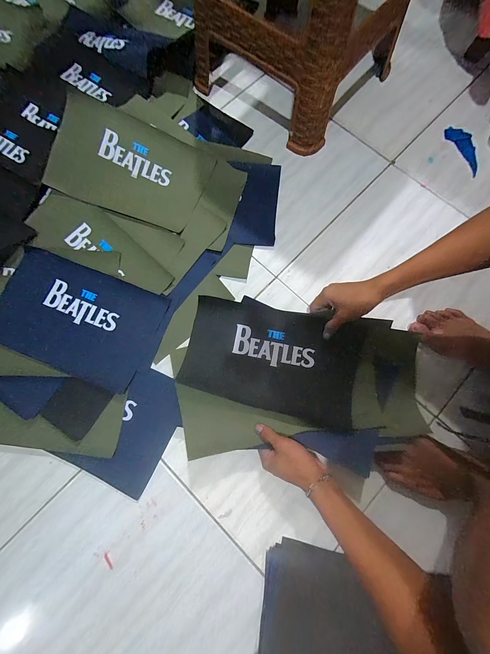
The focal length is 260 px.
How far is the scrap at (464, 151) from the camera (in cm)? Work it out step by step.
Edges: (444, 129), (477, 172)
Physical size ≈ 12.8 cm
Size in the image = √((477 - 444)² + (172 - 129)²) = 54 px
Depth = focal length × physical size / size in the image = 260 × 12.8 / 54 = 61.6 cm
